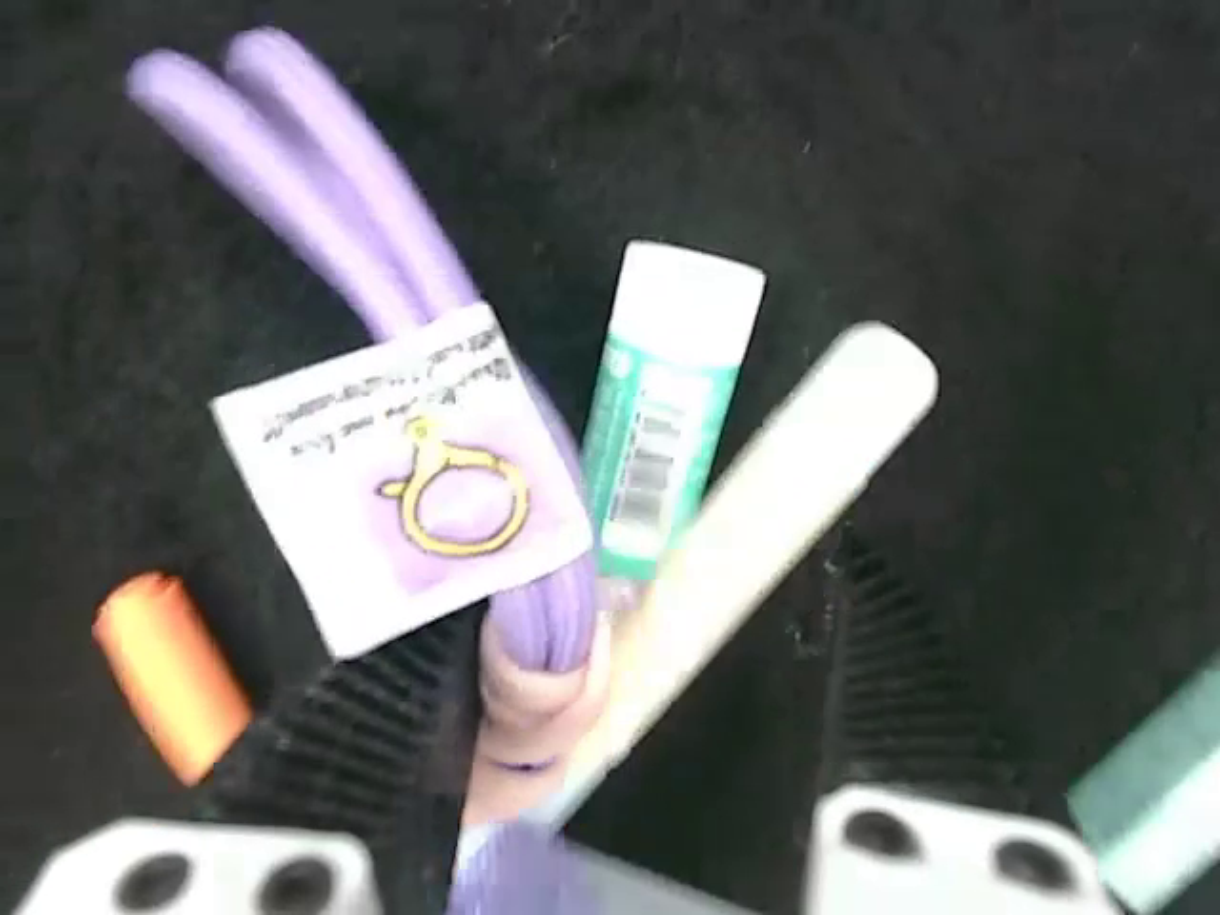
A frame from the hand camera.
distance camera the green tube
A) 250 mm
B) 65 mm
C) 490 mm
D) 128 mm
D
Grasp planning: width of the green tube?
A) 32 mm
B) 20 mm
B
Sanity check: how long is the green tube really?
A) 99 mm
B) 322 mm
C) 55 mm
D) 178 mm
C
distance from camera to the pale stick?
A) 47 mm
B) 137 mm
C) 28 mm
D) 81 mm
B
